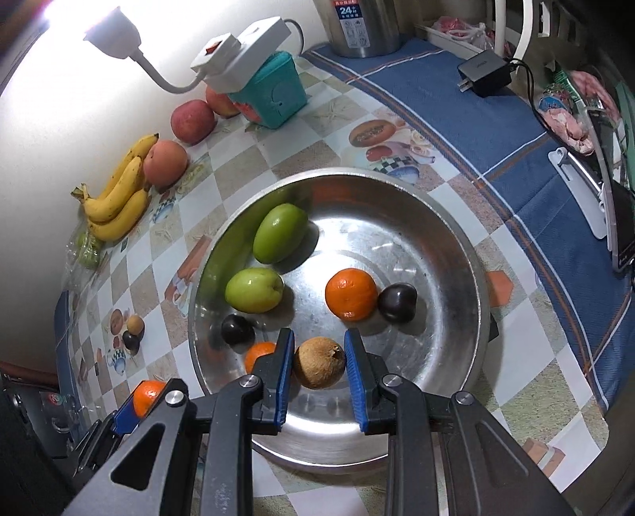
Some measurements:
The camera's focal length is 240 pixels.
[request] Going by depth from the camera, is the shiny round steel bowl near x=456, y=254 the nearer one relative to the point at x=159, y=171?
[reply] Yes.
[request] Report the point-to-point distance between the point at x=435, y=254 and the point at x=159, y=171. (Unit: metres)
[reply] 0.358 m.
[request] What's the camera's distance to the point at x=435, y=254 in metres?
[reply] 0.166 m.
[request] Could you estimate how far the point at x=483, y=122 is from the camera in metres?
[reply] 0.189 m.
[request] As seen in the photo, which lies farther from the camera: the point at x=493, y=341 or the point at x=121, y=286?
[reply] The point at x=121, y=286.
